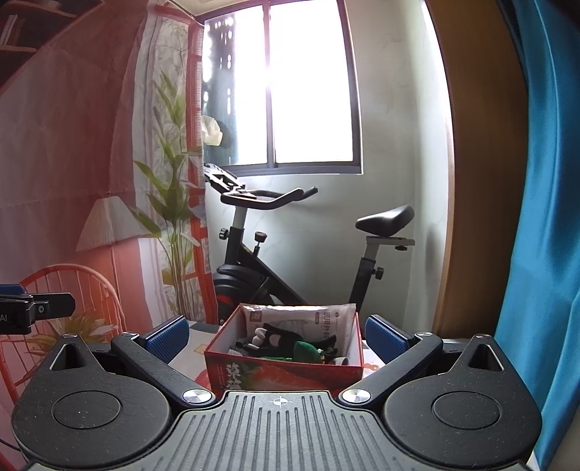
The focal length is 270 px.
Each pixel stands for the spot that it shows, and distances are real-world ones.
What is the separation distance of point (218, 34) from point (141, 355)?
2.118 meters

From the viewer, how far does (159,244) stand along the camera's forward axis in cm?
82.3

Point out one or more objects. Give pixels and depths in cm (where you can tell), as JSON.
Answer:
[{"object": "blue curtain", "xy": [544, 217]}, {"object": "black-and-white soft toy", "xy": [270, 337], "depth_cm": 59.6}, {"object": "red strawberry-print box", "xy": [286, 373], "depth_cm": 46.5}, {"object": "white mask packet", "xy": [301, 317], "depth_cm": 64.7}]

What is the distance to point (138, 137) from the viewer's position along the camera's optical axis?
67.3cm

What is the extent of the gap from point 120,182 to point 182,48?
2.034 feet

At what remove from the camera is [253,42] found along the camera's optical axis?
4.511 ft

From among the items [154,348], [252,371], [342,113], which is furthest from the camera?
[342,113]

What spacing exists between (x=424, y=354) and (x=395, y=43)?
1587 mm

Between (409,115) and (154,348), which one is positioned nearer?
(154,348)

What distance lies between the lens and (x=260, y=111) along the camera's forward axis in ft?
4.855

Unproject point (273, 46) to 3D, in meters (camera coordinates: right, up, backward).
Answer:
(-0.023, 1.290, -1.329)

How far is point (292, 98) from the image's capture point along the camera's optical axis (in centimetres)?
139.8

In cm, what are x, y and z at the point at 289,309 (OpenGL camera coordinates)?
(3.2, -13.8, -65.8)

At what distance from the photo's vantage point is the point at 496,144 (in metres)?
0.535

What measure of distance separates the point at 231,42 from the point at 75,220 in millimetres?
1649

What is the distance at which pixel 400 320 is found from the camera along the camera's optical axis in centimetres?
136.7

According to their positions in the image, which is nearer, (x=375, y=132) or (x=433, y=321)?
(x=433, y=321)

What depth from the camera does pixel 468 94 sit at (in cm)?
52.5
